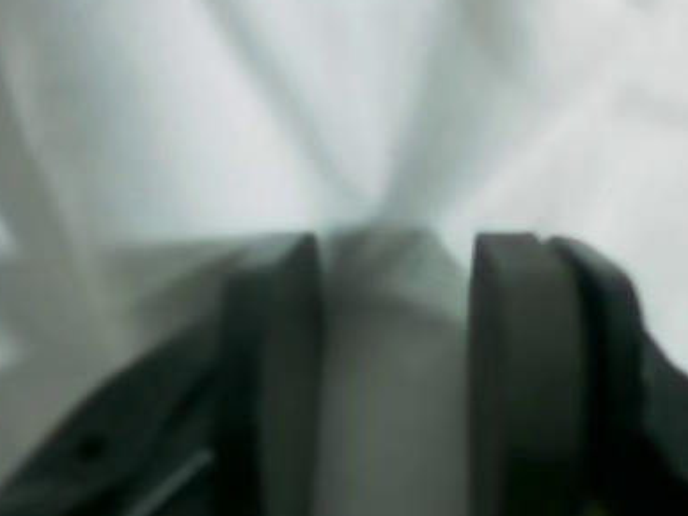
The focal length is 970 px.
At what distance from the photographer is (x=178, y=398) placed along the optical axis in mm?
88

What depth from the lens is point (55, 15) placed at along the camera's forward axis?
0.119 metres

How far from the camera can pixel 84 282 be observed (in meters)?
0.118

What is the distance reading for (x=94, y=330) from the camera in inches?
4.60

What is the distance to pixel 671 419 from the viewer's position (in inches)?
3.30

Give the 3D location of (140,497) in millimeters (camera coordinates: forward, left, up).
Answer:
(80, 17, -20)

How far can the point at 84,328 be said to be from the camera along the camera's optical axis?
117 mm

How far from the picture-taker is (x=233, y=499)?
0.290 feet

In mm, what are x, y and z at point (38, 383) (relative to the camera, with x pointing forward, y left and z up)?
(114, 35, -15)

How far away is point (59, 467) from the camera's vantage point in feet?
0.266

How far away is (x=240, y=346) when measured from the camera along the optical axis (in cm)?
9.2
